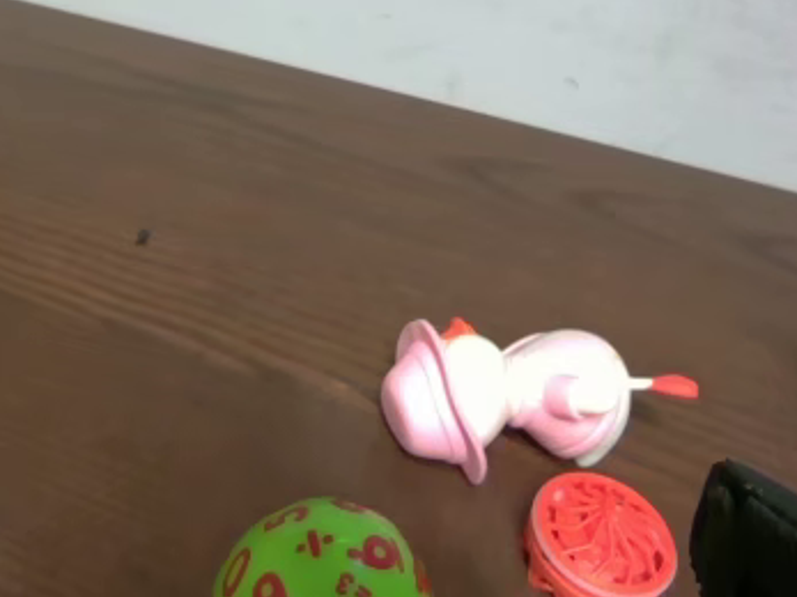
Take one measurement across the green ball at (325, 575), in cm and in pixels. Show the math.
Real span ≈ 5.8 cm
Opposite edges: (219, 575), (426, 575)
Apparent span = 426 - 219 = 207 px
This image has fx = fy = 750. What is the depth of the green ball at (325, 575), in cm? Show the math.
Depth = focal length · real span / apparent span = 750 · 5.8 / 207 = 21.0 cm
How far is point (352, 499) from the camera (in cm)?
29.3
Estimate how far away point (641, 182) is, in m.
0.55
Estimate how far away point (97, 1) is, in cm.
65.6
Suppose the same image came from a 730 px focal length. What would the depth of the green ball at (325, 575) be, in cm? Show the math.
Depth = focal length · real span / apparent span = 730 · 5.8 / 207 = 20.5 cm
